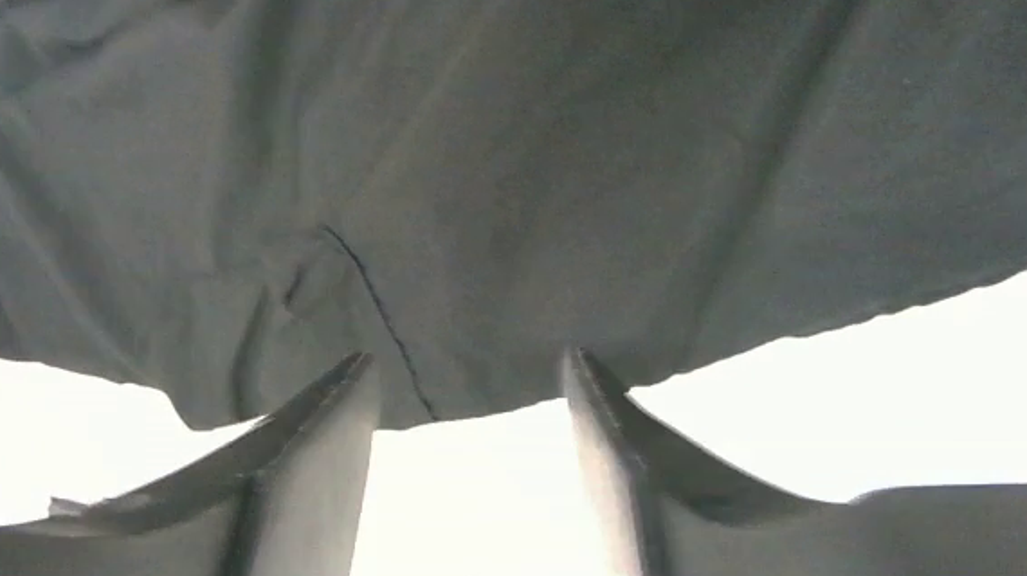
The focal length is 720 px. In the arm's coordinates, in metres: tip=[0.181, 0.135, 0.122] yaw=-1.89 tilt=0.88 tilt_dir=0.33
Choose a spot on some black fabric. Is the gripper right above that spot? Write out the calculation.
Black fabric: at (462, 107)
Where the gripper would land: (665, 278)
Error right in the picture ≈ -0.077 m
Error up in the picture ≈ 0.055 m
Picture right, in the arm's axes = (cos(yaw), sin(yaw)) = (cos(-1.89), sin(-1.89)) = (-0.314, -0.949)
Picture up, in the arm's axes = (-sin(yaw), cos(yaw)) = (0.949, -0.314)
Move = error right · picture right + error up · picture up = -0.077 · (-0.314, -0.949) + 0.055 · (0.949, -0.314) = (0.076, 0.056) m
Target = tip + move = (0.181, 0.135) + (0.076, 0.056) = (0.257, 0.191) m
Length of the move = √(0.076² + 0.056²) = 0.094 m
Lined up (within 0.02 m)? 0.094 ≥ 0.02, so no
